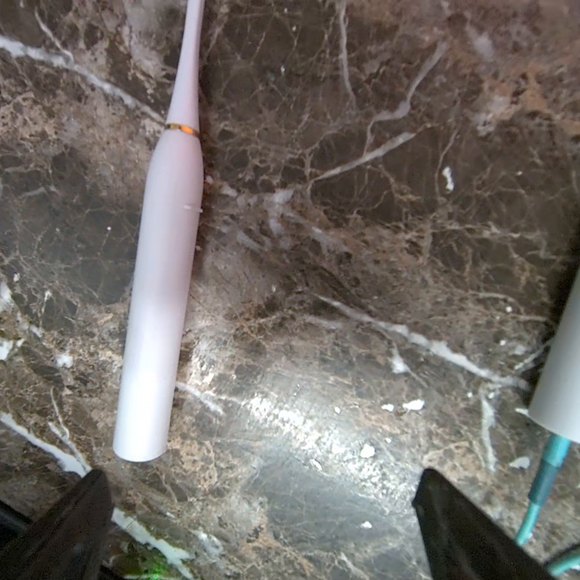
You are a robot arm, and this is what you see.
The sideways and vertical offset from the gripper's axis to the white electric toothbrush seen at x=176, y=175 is 33 mm to the left and 66 mm up.
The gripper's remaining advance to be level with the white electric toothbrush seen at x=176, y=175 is 78 mm.
